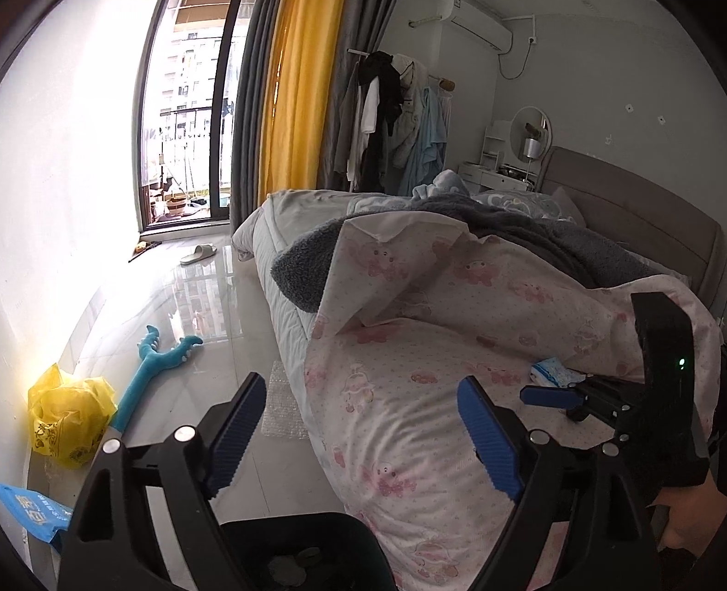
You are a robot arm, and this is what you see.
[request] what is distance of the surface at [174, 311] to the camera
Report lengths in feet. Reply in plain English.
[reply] 3.3 ft from the camera.
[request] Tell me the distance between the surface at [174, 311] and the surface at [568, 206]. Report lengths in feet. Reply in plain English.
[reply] About 7.4 ft, straight-line.
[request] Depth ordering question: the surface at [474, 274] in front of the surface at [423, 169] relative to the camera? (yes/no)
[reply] Yes
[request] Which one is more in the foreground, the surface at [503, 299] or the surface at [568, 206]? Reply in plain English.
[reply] It's the surface at [503, 299].
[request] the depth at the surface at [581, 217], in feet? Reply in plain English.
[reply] The camera is 4.7 ft from the surface at [581, 217].
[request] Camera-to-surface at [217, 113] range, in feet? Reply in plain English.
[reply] Its depth is about 5.0 ft.
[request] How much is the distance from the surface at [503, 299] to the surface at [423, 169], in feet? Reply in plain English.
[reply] My estimate is 6.1 ft.
